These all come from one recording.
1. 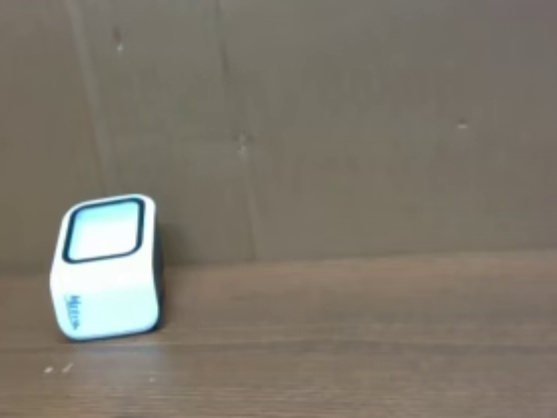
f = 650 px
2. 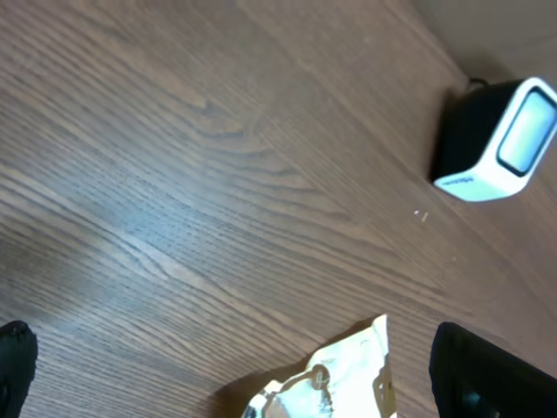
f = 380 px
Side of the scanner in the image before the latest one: left.
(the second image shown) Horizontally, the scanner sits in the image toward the right.
